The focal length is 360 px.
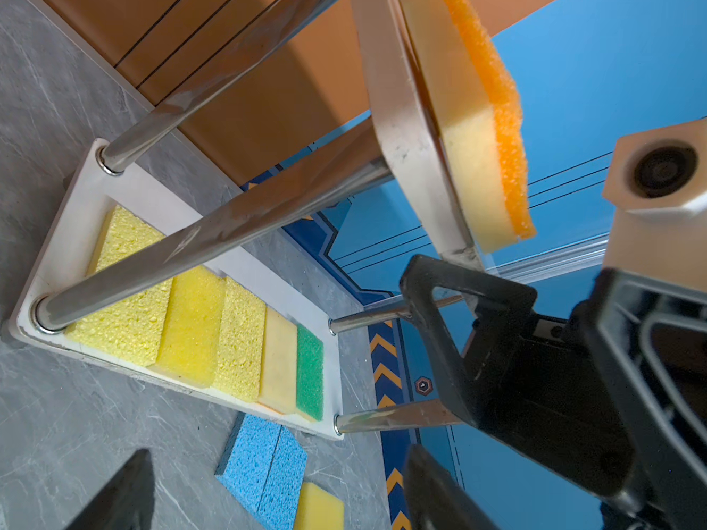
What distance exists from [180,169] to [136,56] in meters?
0.156

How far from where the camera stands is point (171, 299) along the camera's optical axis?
32.4 cm

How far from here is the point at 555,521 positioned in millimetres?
782

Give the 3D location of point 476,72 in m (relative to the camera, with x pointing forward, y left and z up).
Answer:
(0.122, -0.037, 0.056)

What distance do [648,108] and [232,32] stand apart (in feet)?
2.146

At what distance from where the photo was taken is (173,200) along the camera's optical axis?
0.382m

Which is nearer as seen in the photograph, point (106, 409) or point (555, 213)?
point (106, 409)

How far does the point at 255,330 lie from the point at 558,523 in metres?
0.721

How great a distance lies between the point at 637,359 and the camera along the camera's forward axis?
0.101 meters

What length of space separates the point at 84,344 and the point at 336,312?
649 mm

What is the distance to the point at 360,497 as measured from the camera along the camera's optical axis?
72.2 centimetres

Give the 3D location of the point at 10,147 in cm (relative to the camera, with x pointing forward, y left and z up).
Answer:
(28.7, 33.1, 10.8)

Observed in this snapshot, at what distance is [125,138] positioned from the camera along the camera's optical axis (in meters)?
0.299

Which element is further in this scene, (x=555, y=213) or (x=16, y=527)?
(x=555, y=213)

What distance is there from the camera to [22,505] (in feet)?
0.756

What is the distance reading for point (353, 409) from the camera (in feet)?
2.633

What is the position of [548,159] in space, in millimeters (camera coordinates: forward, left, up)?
(732, -339, 179)

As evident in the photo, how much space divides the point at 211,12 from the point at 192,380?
16.91 inches

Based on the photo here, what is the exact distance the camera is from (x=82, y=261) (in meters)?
0.264

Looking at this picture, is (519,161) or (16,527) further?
(16,527)

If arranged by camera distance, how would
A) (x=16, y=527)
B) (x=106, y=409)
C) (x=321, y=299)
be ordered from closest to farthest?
1. (x=16, y=527)
2. (x=106, y=409)
3. (x=321, y=299)

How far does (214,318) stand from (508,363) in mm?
286

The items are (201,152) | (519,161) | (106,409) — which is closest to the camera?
(519,161)
